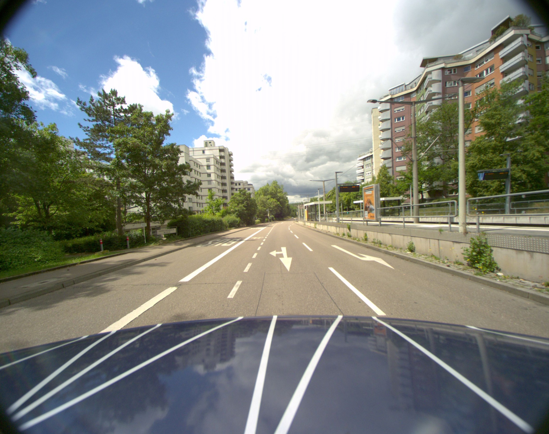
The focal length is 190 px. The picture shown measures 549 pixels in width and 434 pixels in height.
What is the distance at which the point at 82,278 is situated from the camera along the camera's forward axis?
5.89 m

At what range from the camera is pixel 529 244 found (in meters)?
3.80

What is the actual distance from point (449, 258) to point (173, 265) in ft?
30.0

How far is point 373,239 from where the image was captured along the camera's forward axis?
9806 mm

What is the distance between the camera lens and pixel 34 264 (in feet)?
24.0

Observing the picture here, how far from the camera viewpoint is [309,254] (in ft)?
28.8

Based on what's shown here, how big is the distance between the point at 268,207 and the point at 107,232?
4113cm

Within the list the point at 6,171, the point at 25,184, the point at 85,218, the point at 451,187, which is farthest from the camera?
the point at 451,187

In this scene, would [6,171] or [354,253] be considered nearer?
[354,253]

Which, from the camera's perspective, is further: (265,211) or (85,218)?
(265,211)

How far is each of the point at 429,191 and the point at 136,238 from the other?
53934mm

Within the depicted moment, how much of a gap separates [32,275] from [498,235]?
13751 millimetres

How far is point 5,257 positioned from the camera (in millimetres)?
6960

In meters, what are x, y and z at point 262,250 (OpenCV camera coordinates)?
(-0.70, 1.67, 10.36)

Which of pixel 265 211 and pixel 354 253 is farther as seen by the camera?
pixel 265 211

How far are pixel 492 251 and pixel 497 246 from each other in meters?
0.19

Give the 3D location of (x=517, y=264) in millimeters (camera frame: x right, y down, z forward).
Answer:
(4907, 925, 3914)

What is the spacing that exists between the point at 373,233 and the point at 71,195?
27.7 meters

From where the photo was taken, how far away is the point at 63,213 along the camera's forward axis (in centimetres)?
1825

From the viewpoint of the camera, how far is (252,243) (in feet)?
43.9

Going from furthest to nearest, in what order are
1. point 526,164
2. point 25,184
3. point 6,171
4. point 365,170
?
point 365,170, point 526,164, point 6,171, point 25,184

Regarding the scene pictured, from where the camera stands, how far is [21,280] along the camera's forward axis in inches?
221

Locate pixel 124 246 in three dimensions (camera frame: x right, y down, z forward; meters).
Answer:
(-11.04, 2.03, 14.08)
